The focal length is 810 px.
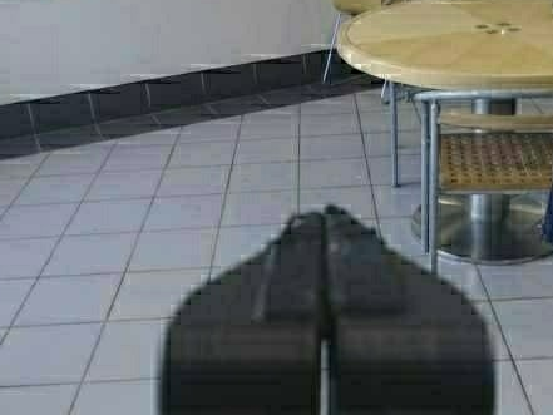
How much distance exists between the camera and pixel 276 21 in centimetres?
358.1

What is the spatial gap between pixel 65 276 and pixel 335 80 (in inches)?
69.04

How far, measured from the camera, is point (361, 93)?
3596 millimetres

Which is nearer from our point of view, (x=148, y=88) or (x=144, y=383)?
(x=144, y=383)

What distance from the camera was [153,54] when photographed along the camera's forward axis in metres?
3.490

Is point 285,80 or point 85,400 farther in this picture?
point 285,80

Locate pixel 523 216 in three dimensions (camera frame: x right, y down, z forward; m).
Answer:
(0.757, 0.028, 2.448)

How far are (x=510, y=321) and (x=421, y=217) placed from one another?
553 millimetres

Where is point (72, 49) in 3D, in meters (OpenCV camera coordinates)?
(-0.830, -0.647, 3.390)

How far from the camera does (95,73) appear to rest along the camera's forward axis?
3.454 m

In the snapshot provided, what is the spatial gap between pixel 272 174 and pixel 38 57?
1.152 m

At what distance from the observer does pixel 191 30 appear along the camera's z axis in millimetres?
3492

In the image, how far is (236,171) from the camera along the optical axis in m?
2.983

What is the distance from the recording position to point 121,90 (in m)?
3.509

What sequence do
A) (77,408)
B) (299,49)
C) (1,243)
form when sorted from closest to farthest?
(77,408)
(1,243)
(299,49)

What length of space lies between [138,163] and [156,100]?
52.4cm

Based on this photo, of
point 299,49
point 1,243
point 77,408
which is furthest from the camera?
point 299,49

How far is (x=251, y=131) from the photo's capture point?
3.316 m

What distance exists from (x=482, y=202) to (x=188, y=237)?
91.2 cm

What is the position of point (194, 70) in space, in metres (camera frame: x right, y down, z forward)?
(-0.352, -0.596, 3.568)

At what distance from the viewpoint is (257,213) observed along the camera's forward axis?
267.5 centimetres

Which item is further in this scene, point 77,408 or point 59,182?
point 59,182

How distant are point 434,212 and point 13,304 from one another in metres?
1.215
